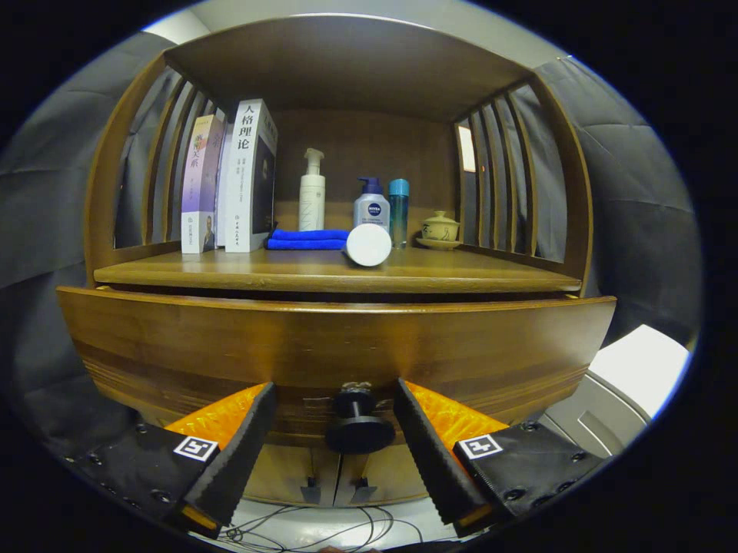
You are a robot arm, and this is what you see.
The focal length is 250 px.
- Which would the camera see as farther away: the spot at column 301, row 319 or the spot at column 256, row 135?
- The spot at column 256, row 135.
- Check: the spot at column 519, row 343 nearer than 36 centimetres to camera? Answer yes or no.
- Yes.
- Which of the spot at column 362, row 233 and the spot at column 157, row 349 is the camera farther from?
- The spot at column 362, row 233.
- What distance is the spot at column 484, row 134 from the camera at?
- 37.8 centimetres.
